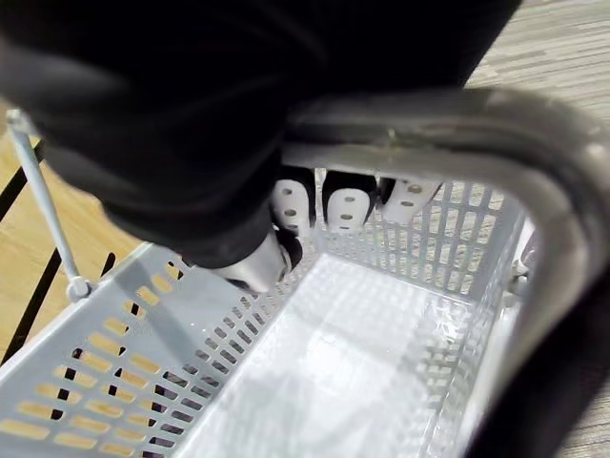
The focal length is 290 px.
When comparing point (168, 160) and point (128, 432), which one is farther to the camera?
point (128, 432)

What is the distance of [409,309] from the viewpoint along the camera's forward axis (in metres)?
0.320

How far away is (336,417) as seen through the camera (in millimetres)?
284

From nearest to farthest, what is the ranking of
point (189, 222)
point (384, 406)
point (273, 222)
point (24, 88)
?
point (24, 88)
point (189, 222)
point (273, 222)
point (384, 406)

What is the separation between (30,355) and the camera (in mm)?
160

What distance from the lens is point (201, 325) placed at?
10.03 inches

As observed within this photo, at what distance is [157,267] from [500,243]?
0.264m

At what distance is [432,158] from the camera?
0.184 ft

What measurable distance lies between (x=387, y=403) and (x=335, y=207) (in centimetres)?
25.8

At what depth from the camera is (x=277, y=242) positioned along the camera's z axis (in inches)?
4.00

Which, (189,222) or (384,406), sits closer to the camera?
(189,222)

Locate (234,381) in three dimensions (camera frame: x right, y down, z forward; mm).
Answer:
(-68, 152, 310)

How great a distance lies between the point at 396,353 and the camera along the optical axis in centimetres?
30.3

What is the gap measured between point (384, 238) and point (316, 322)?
125 mm

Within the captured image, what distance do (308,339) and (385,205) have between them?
0.260 meters

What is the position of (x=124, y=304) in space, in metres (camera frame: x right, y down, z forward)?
(-0.117, 0.044, 0.194)

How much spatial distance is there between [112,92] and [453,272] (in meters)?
0.319

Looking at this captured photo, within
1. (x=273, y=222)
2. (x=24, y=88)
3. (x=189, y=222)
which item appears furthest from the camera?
(x=273, y=222)

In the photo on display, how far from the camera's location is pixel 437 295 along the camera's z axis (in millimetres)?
321

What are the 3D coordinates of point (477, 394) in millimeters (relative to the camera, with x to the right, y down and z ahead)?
(79, 68, 126)

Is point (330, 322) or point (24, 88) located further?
point (330, 322)

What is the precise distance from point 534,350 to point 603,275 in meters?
0.016

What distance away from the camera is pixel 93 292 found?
0.180 meters
